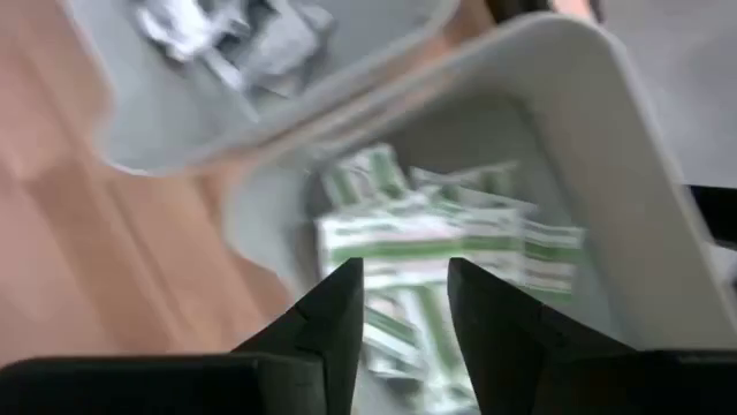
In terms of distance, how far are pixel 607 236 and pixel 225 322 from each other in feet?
0.667

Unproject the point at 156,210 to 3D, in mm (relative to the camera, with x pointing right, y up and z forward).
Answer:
(-125, -2, 211)

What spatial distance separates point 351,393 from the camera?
0.085m

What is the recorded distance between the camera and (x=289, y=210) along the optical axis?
0.178 m

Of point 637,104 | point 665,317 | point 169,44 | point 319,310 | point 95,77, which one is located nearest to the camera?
point 319,310

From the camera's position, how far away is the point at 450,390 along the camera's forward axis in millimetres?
167

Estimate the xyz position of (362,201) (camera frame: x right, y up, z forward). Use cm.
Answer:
(-0.6, 0.2, 16.8)

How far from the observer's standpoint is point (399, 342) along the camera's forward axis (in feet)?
0.538

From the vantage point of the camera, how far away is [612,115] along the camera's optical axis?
12.4 centimetres

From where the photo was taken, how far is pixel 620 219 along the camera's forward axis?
0.148 metres

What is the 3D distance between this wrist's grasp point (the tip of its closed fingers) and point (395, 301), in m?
0.055

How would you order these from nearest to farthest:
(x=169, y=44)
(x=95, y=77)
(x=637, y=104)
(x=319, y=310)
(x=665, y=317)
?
(x=319, y=310) → (x=637, y=104) → (x=665, y=317) → (x=169, y=44) → (x=95, y=77)

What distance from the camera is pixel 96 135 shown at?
208 millimetres

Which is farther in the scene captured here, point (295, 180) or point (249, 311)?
point (249, 311)

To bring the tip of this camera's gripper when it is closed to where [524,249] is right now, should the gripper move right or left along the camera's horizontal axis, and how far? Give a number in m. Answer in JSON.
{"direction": "right", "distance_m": 0.052}

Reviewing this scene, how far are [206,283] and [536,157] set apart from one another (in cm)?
19.1

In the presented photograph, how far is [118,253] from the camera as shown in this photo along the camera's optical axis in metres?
0.215

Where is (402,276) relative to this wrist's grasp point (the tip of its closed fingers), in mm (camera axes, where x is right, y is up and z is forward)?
(1, -11, 49)

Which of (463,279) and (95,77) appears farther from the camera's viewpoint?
(95,77)

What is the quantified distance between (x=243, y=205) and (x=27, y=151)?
0.177 meters

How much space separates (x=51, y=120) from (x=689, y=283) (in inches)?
12.27

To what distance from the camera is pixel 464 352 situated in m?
0.091

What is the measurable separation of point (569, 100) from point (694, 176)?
44.46 inches

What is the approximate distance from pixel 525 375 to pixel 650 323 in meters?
0.139

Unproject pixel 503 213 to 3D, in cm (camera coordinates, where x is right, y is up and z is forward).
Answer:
(5.2, -0.3, 15.1)

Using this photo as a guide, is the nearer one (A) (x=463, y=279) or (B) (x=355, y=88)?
(A) (x=463, y=279)

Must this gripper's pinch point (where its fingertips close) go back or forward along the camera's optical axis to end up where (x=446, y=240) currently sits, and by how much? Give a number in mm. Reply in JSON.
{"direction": "forward", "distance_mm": 48}
